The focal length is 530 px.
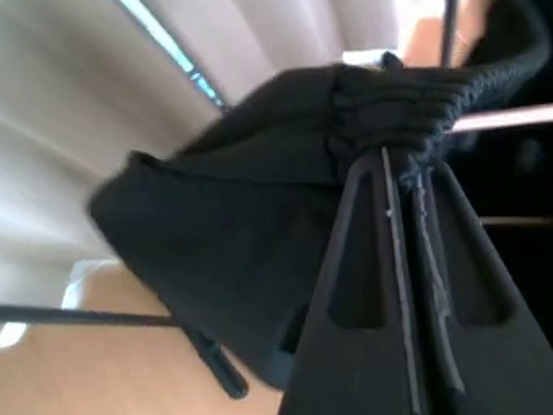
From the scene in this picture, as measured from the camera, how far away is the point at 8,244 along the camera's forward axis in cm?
108.2

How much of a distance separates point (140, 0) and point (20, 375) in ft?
3.283

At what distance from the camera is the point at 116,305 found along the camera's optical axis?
1.311 metres

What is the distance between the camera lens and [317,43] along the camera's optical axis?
1.020 metres

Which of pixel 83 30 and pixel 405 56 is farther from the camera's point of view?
pixel 405 56

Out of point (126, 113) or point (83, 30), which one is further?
point (126, 113)

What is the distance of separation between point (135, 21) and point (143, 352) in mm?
794

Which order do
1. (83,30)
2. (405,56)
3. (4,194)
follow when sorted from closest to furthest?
(83,30) < (4,194) < (405,56)

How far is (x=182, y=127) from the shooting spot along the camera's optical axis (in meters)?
1.043

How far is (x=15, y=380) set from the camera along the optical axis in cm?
133.6

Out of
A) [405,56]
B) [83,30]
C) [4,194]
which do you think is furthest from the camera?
[405,56]

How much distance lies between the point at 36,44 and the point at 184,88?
22.7 centimetres

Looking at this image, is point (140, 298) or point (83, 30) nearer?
point (83, 30)

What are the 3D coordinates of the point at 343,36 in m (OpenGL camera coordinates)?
(0.155, 0.391, -1.191)

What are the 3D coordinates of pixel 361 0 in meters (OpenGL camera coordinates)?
(0.173, 0.420, -1.048)

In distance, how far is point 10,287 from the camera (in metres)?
1.166

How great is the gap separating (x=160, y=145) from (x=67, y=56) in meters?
0.310

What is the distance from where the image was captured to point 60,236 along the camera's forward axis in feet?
3.609

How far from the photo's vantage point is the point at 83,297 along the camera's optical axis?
1342 millimetres

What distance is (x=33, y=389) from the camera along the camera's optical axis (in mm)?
1318

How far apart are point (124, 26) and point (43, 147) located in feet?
0.754

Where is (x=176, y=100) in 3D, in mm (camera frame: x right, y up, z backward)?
(-165, 183, -928)

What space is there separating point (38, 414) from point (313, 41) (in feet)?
3.379
